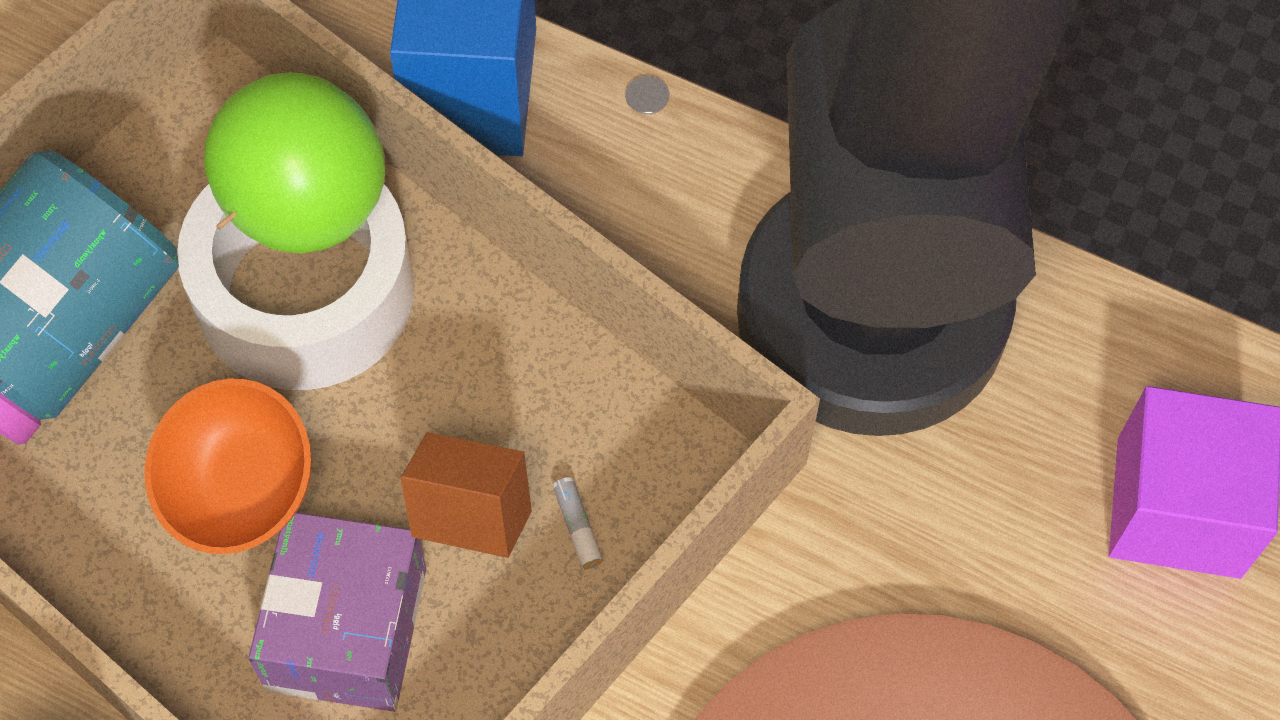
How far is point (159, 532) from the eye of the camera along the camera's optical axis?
977 mm

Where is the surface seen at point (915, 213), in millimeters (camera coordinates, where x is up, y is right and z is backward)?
(59, 111, -832)

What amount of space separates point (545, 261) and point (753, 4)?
1.23 metres

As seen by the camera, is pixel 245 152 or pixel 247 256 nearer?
pixel 245 152

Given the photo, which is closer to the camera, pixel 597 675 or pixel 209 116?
pixel 597 675

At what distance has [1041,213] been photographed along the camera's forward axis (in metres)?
2.08

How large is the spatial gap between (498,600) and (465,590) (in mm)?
16

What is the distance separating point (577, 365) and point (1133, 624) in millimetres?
292

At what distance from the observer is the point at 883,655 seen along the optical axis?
0.94 meters

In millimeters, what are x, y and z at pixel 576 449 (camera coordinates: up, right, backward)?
(-43, -31, -997)

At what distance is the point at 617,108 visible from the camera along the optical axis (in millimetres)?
1085

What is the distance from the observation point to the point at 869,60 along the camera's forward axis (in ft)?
2.62

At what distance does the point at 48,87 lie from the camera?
100.7 centimetres

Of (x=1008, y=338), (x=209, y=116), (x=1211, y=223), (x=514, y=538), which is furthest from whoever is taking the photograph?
(x=1211, y=223)

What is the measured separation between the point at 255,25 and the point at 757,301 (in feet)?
0.97

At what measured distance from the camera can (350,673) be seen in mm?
894

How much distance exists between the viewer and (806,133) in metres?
0.88

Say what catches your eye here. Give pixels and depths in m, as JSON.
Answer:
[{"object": "coin", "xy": [647, 95], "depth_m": 1.087}]
